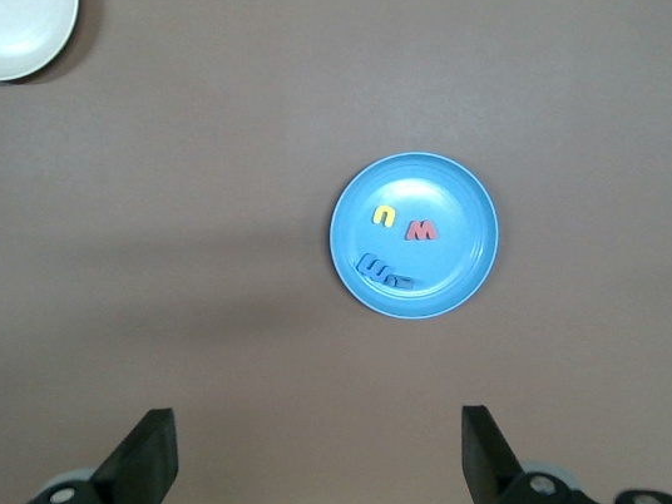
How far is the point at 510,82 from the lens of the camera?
555 millimetres

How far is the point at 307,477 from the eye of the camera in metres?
0.65

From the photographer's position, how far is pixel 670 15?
538mm

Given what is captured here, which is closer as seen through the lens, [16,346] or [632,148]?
[632,148]

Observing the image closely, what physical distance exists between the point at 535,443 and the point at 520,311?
0.18 metres

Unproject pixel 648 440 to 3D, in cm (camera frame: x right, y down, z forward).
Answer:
(41.4, 25.0, 63.0)

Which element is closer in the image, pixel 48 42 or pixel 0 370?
pixel 48 42

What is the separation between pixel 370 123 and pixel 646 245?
0.37 meters

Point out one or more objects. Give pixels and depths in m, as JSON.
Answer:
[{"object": "blue plate", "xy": [413, 237], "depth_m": 0.585}]

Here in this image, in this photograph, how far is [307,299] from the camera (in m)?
0.60

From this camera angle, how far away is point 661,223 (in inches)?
22.83

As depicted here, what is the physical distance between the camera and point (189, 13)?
1.796 feet

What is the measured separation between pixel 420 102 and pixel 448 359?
319 millimetres

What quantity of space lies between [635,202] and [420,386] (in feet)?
1.15

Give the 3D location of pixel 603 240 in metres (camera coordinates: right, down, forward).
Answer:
(0.330, -0.015, 0.585)

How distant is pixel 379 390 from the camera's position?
624 mm

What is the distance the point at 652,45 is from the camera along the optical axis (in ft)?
1.78
